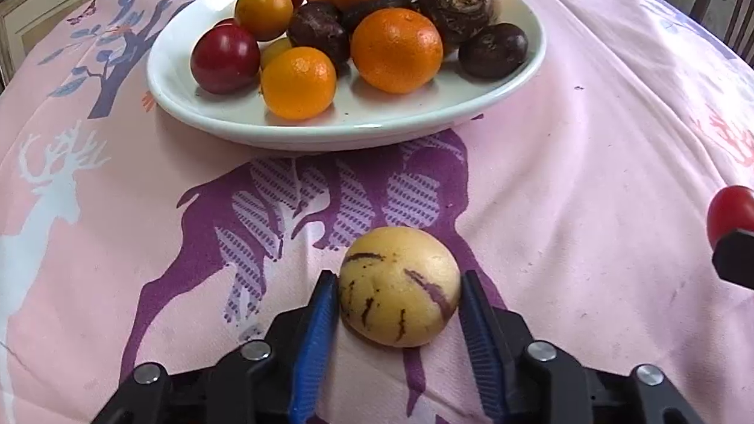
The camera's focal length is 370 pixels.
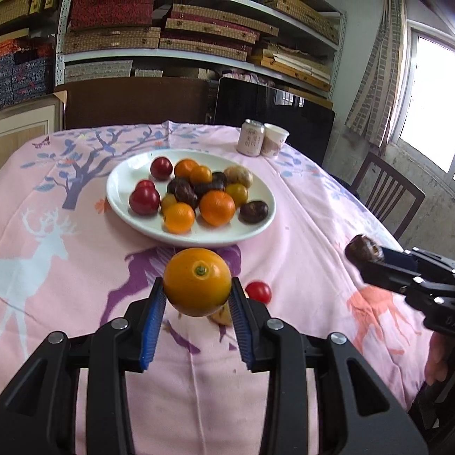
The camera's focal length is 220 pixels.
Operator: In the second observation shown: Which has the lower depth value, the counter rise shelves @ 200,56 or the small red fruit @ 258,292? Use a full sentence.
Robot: Looking at the counter rise shelves @ 200,56 and the small red fruit @ 258,292, what sits nearer the lens is the small red fruit.
